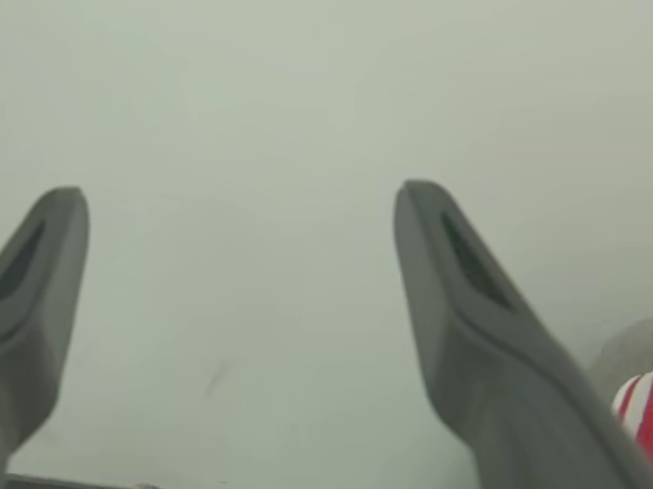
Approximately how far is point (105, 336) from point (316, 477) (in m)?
0.216

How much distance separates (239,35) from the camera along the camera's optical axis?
49.8 cm

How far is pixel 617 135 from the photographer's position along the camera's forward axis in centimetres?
51.7

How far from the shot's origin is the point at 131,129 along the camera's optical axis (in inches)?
21.16

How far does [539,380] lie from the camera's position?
81mm

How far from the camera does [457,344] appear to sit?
8.9 centimetres

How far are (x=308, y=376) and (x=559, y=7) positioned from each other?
0.329 metres

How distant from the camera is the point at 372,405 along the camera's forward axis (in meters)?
0.642

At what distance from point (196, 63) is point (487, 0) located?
0.613 ft

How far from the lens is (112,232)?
581 millimetres

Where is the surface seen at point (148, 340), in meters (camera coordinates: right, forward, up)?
(-0.144, 0.630, -0.078)

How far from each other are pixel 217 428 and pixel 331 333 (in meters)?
0.144

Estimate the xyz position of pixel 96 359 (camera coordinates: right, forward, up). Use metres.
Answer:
(-0.191, 0.643, -0.097)

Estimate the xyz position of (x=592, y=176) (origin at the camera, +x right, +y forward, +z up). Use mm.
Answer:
(170, 531, 46)

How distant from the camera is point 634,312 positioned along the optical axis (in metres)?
0.578

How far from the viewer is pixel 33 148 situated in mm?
549

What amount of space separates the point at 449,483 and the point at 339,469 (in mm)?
89
